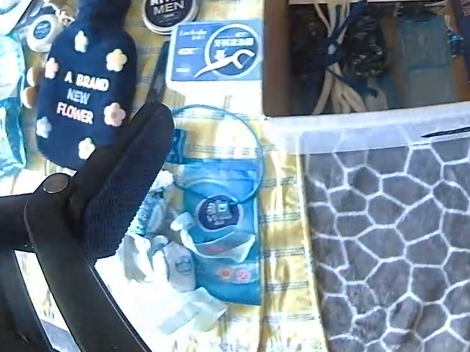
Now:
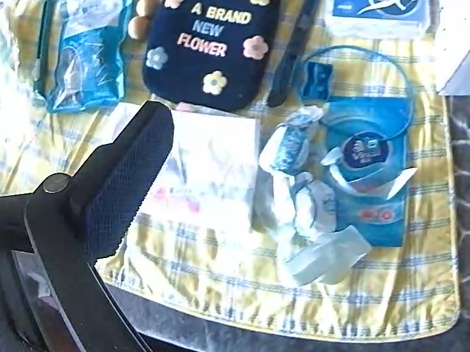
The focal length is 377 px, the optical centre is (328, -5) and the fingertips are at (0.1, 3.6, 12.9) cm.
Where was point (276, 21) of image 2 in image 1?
[134, 84]
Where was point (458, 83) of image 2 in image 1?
[300, 149]
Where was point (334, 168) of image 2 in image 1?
[184, 233]
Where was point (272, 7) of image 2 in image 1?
[126, 71]
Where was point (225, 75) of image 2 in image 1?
[93, 142]
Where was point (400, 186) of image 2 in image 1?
[247, 251]
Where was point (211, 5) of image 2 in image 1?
[79, 72]
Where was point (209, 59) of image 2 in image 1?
[81, 126]
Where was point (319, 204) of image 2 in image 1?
[172, 266]
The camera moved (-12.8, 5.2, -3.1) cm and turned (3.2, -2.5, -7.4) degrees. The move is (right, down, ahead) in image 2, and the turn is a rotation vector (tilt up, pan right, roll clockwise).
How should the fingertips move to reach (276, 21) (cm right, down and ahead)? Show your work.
In image 1: (134, 84)
Lens distortion: too large to triangulate
Estimated depth ≈ 33.6 cm
Right of the camera = (x - centre x) · depth / focal length = (276 - 328) · 33.6 / 377 = -4.6 cm
Down from the camera = (y - centre y) · depth / focal length = (21 - (-5)) · 33.6 / 377 = 2.3 cm
Offset = (right, down, depth) - fingertips = (-4.6, 2.3, 33.6) - (0.1, 3.6, 12.9) = (-4.7, -1.3, 20.7) cm
Would the fingertips close on that exact spot? no
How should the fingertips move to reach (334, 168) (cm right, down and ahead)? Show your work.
In image 1: (184, 233)
Lens distortion: too large to triangulate
Estimated depth ≈ 25.3 cm
Right of the camera ≈ 0.4 cm
Down from the camera ≈ 12.6 cm
Offset = (right, down, depth) - fingertips = (0.4, 12.6, 25.3) - (0.1, 3.6, 12.9) = (0.3, 9.0, 12.4) cm
Would the fingertips close on that exact spot? no
